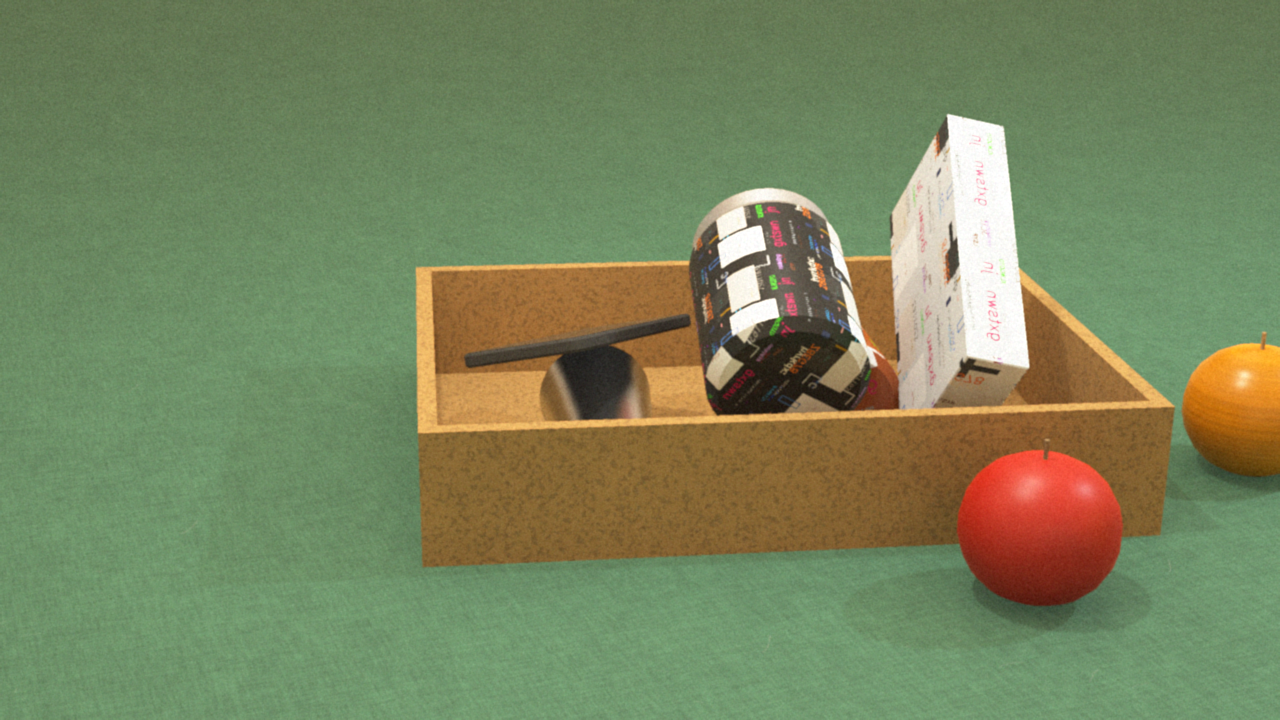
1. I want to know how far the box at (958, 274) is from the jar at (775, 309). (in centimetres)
11.6 cm or so.
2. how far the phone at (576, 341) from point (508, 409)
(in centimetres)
Roughly 19.7 cm in a straight line.
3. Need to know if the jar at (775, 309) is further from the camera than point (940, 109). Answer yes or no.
no
